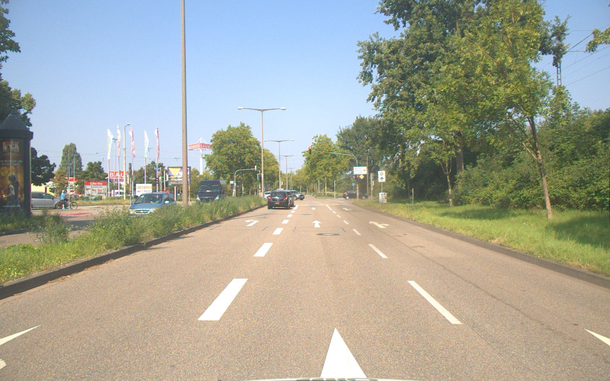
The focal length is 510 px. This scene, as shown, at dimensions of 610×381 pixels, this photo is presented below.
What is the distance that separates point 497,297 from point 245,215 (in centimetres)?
2341

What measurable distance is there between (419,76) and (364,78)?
17.9ft

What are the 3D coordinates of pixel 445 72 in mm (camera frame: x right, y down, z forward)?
(5229, -4230, 19850)

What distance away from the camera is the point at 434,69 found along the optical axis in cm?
1955

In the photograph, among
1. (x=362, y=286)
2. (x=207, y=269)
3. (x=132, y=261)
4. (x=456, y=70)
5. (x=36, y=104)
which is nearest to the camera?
(x=362, y=286)

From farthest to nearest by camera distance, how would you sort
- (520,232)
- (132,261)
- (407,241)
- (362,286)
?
(407,241) → (520,232) → (132,261) → (362,286)

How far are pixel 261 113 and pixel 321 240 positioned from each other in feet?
140

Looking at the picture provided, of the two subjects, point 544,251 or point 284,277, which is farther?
point 544,251

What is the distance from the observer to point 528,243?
480 inches

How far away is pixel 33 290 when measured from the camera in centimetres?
761

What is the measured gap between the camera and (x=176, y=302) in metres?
6.96

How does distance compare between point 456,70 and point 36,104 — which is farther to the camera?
point 36,104

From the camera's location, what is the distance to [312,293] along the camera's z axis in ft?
25.2

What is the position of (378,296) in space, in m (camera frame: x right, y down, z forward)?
(1.00, 1.52, 7.49)

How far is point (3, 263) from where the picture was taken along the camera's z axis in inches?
312

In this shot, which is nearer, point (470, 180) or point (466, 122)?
point (466, 122)

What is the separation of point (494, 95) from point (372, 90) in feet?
74.5

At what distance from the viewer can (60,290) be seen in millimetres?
7558

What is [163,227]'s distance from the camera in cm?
1504

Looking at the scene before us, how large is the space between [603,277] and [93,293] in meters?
8.11

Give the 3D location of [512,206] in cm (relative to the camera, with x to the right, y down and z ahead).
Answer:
(1107, 102, 2797)

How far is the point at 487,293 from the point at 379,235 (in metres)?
9.82

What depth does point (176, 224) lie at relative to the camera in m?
16.2
